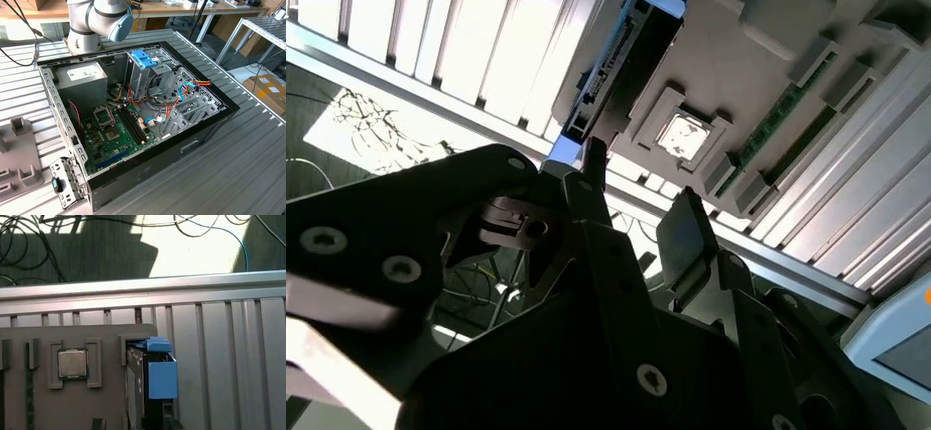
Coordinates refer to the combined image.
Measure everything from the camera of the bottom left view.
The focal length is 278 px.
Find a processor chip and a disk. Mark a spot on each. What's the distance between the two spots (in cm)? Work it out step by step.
Processor chip: at (72, 363), depth ~ 33.3 cm
Disk: at (144, 382), depth ~ 20.1 cm
Difference across the image ~ 7.6 cm
Depth difference = 33.3 - 20.1 = 13.2 cm
Distance = sqrt(difference across the image**2 + depth difference**2) = sqrt(7.6**2 + 13.2**2) = 15.2 cm
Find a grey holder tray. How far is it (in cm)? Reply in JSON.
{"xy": [16, 382], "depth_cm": 34.0}
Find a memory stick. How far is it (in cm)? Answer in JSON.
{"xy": [29, 397], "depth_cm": 32.6}
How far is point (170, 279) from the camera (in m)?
0.363
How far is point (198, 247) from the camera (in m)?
1.228
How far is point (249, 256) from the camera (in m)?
1.235
